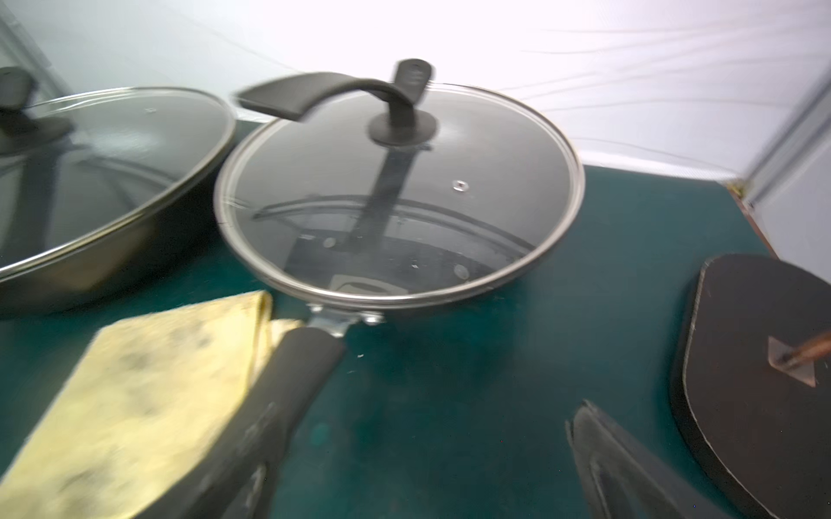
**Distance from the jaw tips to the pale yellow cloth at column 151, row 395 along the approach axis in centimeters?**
roughly 8.2 centimetres

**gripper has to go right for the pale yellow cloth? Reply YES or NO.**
NO

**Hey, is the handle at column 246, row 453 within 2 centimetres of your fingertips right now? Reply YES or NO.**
NO

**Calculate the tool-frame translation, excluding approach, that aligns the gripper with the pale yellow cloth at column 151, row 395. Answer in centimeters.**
left 19.7 centimetres / down 9.1 centimetres

